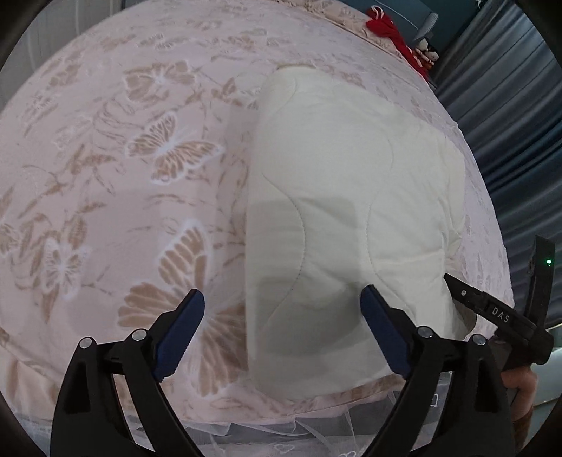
In the comparison between the folded cream quilt seen at [351, 218] and the spot at pixel [195, 150], the closer to the camera is the folded cream quilt seen at [351, 218].
In the comparison between the spot at pixel [304, 327] and the spot at pixel [224, 217], the closer to the camera is the spot at pixel [304, 327].
From where the picture was taken, the spot at pixel [389, 245] is about 13.9 centimeters away.
Comparing the spot at pixel [168, 261] and the spot at pixel [307, 387], the more distant object is the spot at pixel [168, 261].
In the real scene, the folded cream quilt seen at [351, 218] and the spot at pixel [224, 217] are separated by 12.0 centimeters, point to point.
From the spot at pixel [168, 261] to the spot at pixel [389, 245] it is 17.8 centimeters.
